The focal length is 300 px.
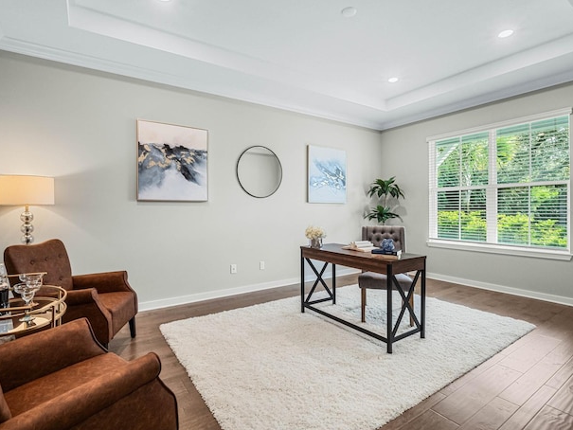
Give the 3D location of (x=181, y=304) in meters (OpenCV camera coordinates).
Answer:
(-1.27, 1.08, 3.67)

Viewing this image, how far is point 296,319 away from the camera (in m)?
3.18

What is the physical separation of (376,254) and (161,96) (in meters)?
3.00

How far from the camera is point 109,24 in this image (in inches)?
108

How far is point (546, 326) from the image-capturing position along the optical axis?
3.05m

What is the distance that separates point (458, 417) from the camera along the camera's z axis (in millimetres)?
1758

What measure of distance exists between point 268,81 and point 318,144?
4.83 ft

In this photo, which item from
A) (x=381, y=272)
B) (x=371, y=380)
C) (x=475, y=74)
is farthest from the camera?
(x=475, y=74)

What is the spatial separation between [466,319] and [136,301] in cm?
324

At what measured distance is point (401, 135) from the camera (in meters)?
5.54

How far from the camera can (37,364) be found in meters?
1.37

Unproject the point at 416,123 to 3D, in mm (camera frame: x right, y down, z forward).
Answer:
(2243, -1582, 5282)

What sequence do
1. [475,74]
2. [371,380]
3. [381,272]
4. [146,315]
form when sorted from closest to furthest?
1. [371,380]
2. [381,272]
3. [146,315]
4. [475,74]

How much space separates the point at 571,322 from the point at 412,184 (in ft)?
9.36

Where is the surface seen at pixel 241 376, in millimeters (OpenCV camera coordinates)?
(-317, 1126, 2135)

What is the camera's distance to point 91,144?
3.18m

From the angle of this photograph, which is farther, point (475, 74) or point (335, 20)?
point (475, 74)

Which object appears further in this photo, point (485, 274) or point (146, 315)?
point (485, 274)

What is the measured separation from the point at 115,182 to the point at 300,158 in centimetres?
260

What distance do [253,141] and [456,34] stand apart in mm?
2616

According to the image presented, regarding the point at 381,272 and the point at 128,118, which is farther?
the point at 128,118

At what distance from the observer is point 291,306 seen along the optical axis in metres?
3.59

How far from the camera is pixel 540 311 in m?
3.48
